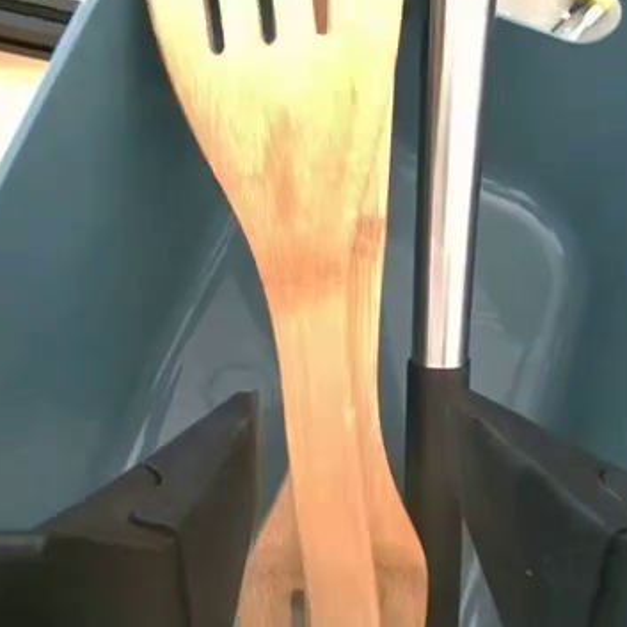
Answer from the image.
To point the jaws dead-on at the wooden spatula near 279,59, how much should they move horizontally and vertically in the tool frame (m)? 0.016 meters to the left, 0.064 meters up.
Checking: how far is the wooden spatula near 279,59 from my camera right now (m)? Approximately 0.123 meters.
